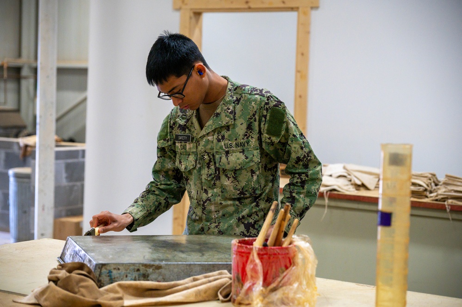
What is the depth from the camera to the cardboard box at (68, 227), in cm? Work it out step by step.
Edges: (53, 227), (82, 227)
True size parallel to the image plane ≈ 31.3 cm
Size in the image = 82 - 53 = 29 px
Focal length ≈ 490 px
Depth = focal length * true size / size in the image = 490 * 31.3 / 29 = 528.9 cm
